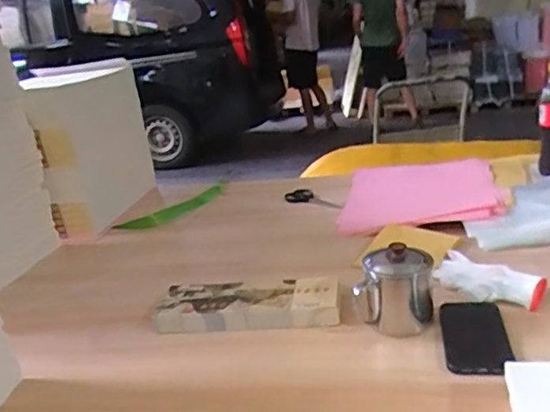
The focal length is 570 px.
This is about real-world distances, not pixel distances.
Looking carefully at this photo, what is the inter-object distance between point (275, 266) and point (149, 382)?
1.161 feet

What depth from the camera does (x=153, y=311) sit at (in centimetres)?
86.2

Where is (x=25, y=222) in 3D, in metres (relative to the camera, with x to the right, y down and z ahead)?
(-0.503, 0.033, 1.167)

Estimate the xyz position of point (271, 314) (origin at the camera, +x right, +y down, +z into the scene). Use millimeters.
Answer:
(-4, 151, 794)

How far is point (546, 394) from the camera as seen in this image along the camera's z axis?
535mm

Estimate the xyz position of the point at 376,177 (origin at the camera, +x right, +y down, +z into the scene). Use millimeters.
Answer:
(247, -70, 1369)

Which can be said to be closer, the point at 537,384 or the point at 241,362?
the point at 537,384

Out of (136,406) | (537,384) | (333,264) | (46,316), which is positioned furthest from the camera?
(333,264)

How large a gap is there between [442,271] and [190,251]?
1.536ft

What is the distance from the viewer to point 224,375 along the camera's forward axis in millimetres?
702

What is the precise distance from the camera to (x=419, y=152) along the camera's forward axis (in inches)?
80.75

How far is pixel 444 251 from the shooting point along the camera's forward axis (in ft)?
3.039

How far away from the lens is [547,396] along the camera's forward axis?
1.746 ft

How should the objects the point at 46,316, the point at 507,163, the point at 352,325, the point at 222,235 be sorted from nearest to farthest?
1. the point at 352,325
2. the point at 46,316
3. the point at 222,235
4. the point at 507,163

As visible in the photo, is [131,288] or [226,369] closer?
[226,369]

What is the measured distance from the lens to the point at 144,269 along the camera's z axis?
1059mm

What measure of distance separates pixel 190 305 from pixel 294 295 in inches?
5.96

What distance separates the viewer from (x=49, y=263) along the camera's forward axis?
1134 millimetres

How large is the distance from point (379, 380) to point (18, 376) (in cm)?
45.9

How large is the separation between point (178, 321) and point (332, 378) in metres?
0.253

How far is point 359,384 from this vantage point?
65.6cm

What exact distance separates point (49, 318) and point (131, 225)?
406 mm

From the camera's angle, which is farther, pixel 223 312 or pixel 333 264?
pixel 333 264
